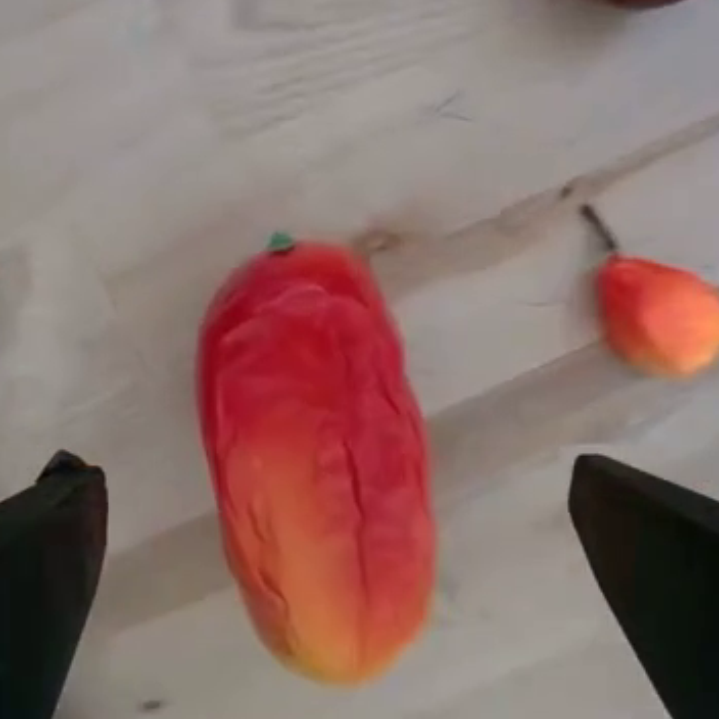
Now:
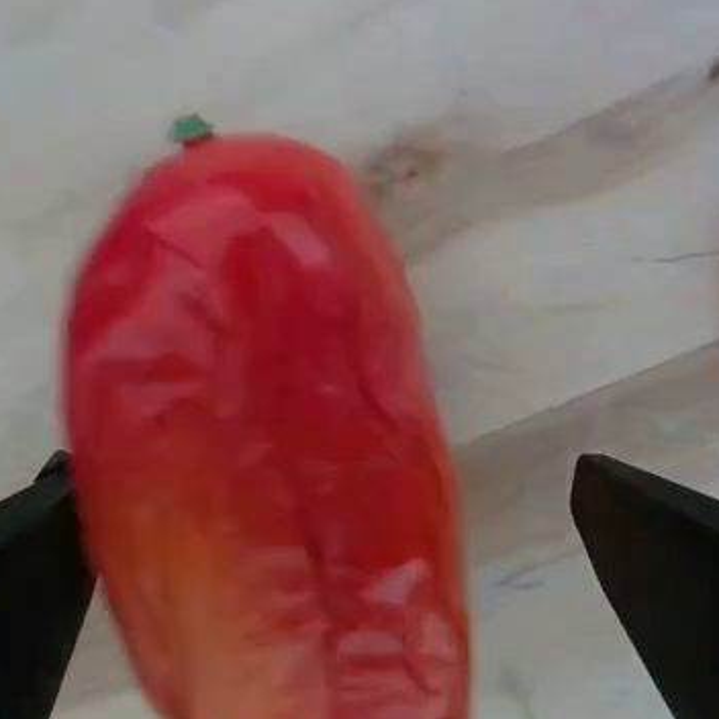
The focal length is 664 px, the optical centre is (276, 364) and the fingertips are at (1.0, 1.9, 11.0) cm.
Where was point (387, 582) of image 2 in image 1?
[394, 497]
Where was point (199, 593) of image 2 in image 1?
[287, 507]
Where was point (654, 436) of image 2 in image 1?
[533, 413]
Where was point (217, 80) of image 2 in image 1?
[255, 183]
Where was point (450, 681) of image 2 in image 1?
[427, 554]
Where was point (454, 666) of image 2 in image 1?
[429, 546]
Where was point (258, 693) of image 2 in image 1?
[321, 563]
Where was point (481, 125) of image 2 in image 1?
[427, 218]
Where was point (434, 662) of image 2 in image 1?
[419, 543]
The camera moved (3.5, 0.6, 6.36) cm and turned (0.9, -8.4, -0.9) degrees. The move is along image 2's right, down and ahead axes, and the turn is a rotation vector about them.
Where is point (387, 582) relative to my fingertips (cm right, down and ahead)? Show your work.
Same point in image 1: (394, 497)
Lens distortion: small
Without the rotation = (394, 497) rotated by (-0.9, 8.4, 0.9) degrees = (496, 516)
Disparity in x = 496 - 387 = 109 px
Pixels from centre = 496 - 276 = 220 px
Depth = (focal length * move right - pixels from centre * move ahead) / disparity = (664 * 3.5 - 220 * 6.36) / 109 = (2324 - 1399.2) / 109 = 924.8 / 109 = 8.5 cm
Right of the camera = (x - centre x) * depth / focal length = (387 - 276) * 8.5 / 664 = 1.4 cm
Down from the camera = (y - centre y) * depth / focal length = (582 - 364) * 8.5 / 664 = 2.8 cm
Offset = (right, down, depth) - fingertips = (1.4, 2.8, 8.5) - (1.0, 1.9, 11.0) = (0.4, 0.9, -2.5) cm
Between the fingers? maybe
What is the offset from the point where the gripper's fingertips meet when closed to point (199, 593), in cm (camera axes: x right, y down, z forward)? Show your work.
Same point in image 1: (287, 507)
Lens distortion: small
Without the rotation = (287, 507) rotated by (-0.9, 8.4, 0.9) degrees = (383, 521)
Disparity in x = 383 - 199 = 184 px
Pixels from centre = 383 - 276 = 107 px
Depth = (focal length * move right - pixels from centre * move ahead) / disparity = (664 * 3.5 - 107 * 6.36) / 184 = (2324 - 680.52) / 184 = 1643.48 / 184 = 8.9 cm
Right of the camera = (x - centre x) * depth / focal length = (199 - 276) * 8.9 / 664 = -1.0 cm
Down from the camera = (y - centre y) * depth / focal length = (593 - 364) * 8.9 / 664 = 3.1 cm
Offset = (right, down, depth) - fingertips = (-1.0, 3.1, 8.9) - (1.0, 1.9, 11.0) = (-2.0, 1.2, -2.1) cm
Between the fingers? maybe
